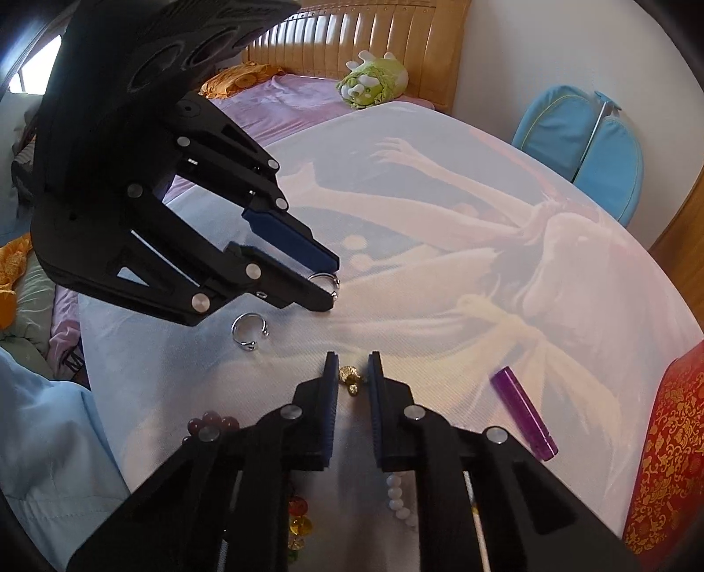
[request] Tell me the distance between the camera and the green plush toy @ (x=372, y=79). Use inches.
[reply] Approx. 28 inches
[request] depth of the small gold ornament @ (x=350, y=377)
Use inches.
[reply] Approx. 5 inches
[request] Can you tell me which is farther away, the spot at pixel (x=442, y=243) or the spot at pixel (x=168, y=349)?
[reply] The spot at pixel (x=442, y=243)
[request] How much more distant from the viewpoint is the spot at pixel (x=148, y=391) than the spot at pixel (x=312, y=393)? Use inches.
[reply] Approx. 1 inch
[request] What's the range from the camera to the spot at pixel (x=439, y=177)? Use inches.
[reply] Approx. 8 inches
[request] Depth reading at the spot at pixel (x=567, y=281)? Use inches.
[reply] Approx. 6 inches
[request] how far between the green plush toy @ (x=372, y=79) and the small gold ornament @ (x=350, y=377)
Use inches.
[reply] Approx. 38 inches
